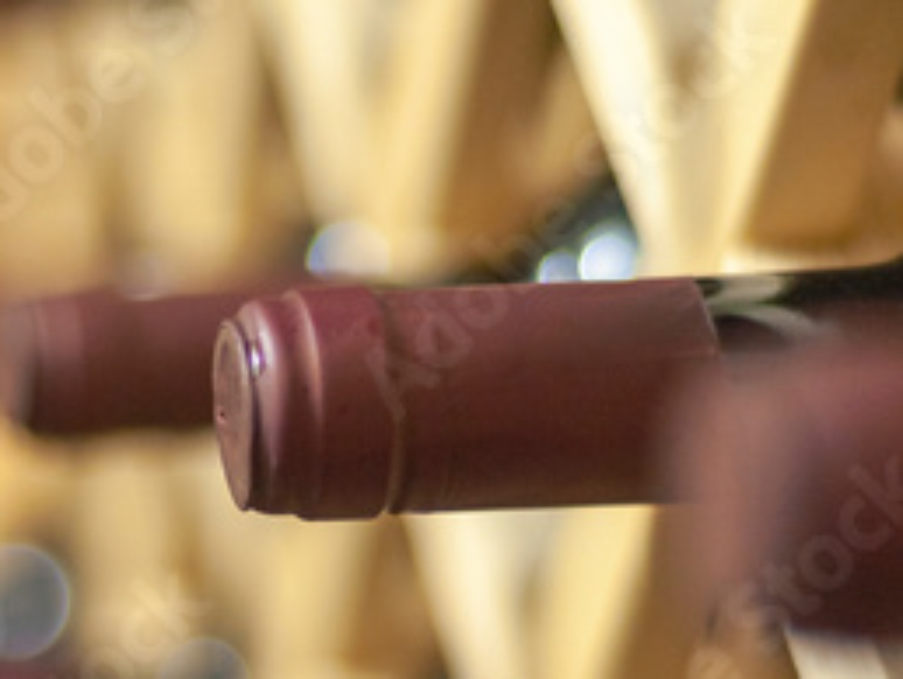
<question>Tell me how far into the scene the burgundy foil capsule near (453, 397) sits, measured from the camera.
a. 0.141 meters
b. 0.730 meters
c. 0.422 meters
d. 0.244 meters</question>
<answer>c. 0.422 meters</answer>
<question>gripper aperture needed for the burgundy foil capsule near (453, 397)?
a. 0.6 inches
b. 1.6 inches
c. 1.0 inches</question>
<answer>c. 1.0 inches</answer>
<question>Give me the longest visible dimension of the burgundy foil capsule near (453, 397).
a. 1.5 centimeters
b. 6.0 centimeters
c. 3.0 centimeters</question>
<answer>b. 6.0 centimeters</answer>
